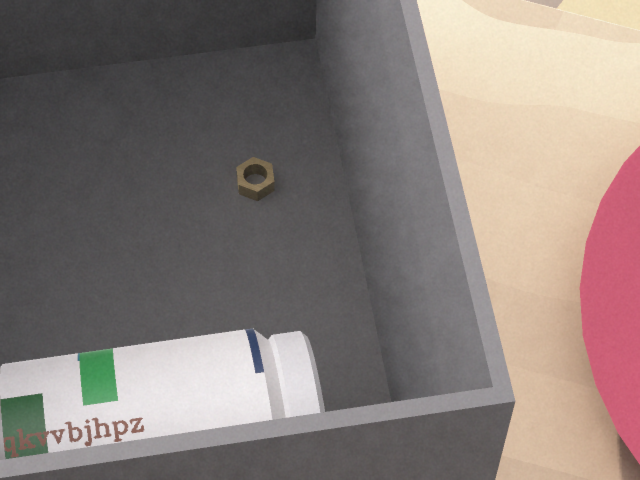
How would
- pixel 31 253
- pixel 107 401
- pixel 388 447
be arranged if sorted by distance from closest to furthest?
pixel 388 447 → pixel 107 401 → pixel 31 253

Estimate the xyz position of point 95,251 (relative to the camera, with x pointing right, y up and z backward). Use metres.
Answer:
(-0.098, -0.005, -0.796)

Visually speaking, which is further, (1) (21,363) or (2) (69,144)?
(2) (69,144)

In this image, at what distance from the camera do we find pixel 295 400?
26.28 inches

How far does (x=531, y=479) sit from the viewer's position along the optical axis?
749 mm

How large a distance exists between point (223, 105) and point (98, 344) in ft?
0.437

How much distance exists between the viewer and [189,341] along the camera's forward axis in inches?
27.23

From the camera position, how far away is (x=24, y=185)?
0.813m

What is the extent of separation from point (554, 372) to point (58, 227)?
0.226 m

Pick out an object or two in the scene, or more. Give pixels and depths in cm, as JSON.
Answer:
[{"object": "nut", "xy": [252, 169], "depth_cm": 81.4}]

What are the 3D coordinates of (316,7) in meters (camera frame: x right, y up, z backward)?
(-0.002, 0.107, -0.835)

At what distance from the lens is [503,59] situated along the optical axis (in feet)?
2.807

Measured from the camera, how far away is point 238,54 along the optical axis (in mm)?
851

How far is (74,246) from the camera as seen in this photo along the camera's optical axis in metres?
0.797

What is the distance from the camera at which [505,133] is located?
835 millimetres

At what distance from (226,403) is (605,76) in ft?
0.943

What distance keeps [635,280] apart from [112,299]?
0.225 m

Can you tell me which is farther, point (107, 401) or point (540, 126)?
point (540, 126)
